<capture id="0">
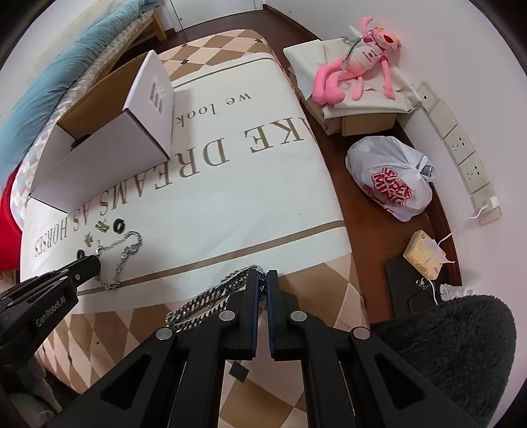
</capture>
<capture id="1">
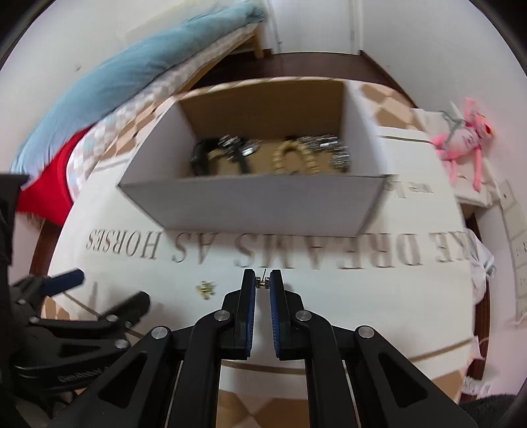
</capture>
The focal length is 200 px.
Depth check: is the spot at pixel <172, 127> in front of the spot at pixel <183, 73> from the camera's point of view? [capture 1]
Yep.
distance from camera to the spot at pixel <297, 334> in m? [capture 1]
Roughly 0.069 m.
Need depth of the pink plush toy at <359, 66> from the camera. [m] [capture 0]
Roughly 0.455 m.
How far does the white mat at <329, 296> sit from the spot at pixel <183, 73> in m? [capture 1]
Roughly 0.776 m.
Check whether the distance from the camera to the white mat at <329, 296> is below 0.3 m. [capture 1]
Yep.
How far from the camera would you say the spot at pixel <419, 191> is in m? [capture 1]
Roughly 0.151 m.
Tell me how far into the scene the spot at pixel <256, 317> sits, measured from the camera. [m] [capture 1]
Roughly 0.131 m.
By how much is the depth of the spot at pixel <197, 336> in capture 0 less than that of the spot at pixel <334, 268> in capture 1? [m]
0.073 m.
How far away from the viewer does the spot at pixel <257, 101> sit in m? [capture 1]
Roughly 0.171 m.
